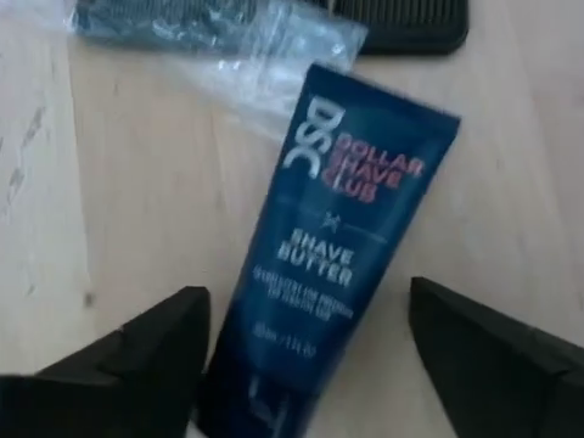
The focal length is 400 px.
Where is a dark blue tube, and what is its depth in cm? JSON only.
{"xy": [329, 257], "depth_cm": 8.9}
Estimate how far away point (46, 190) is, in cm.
13.3
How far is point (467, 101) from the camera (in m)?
0.117
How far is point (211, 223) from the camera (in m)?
0.123
